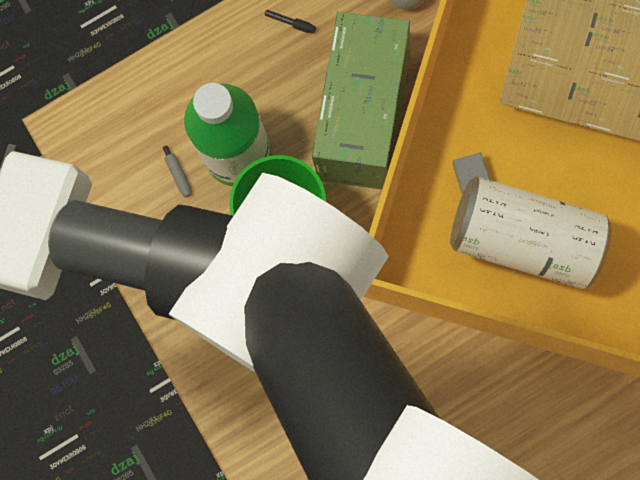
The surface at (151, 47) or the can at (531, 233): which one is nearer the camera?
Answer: the can at (531, 233)
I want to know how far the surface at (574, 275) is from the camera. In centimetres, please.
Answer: 98.5 centimetres
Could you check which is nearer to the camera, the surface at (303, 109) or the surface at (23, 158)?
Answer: the surface at (23, 158)
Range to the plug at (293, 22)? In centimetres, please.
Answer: 110.5 centimetres
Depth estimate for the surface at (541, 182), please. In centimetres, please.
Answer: 105.8 centimetres
